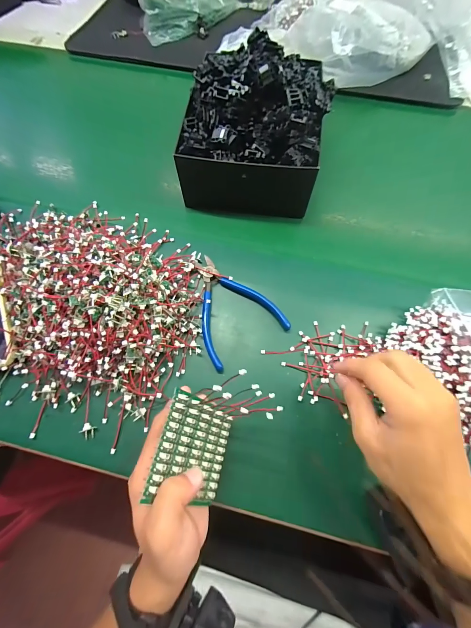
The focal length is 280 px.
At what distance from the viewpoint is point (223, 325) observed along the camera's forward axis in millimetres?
347

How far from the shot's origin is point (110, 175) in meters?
1.118

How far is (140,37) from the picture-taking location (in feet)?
1.977

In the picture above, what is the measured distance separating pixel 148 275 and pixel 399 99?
1.940 feet

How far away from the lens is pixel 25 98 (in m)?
0.810

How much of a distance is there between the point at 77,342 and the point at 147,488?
0.173 meters

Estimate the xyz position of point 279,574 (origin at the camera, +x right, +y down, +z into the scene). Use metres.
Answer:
(0.062, 0.366, 0.393)

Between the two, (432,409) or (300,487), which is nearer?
(432,409)

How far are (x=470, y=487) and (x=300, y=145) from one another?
1.198 feet

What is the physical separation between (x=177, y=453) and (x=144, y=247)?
0.826 ft

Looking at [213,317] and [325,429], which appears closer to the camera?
[325,429]

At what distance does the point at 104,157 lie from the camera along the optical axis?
1.055 m

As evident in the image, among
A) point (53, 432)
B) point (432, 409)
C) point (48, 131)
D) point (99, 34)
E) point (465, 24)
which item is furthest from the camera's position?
point (48, 131)

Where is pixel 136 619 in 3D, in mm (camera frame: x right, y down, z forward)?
(-76, 235, 215)

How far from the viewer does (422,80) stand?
54.4cm

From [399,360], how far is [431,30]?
69.0cm

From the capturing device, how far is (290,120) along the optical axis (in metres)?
0.330

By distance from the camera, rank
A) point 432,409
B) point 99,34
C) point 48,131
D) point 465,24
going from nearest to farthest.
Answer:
point 432,409 → point 465,24 → point 99,34 → point 48,131

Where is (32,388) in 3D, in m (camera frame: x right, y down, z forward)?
(-0.229, 0.084, 0.316)

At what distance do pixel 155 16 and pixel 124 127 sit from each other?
1.565 ft

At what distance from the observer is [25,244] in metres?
0.374

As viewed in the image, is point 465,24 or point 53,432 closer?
point 53,432

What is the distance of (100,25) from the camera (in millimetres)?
652
